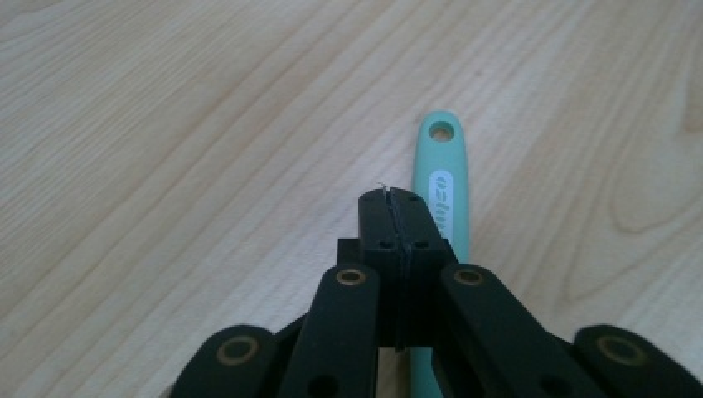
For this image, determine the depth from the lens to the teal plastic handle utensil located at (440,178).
11.3 cm

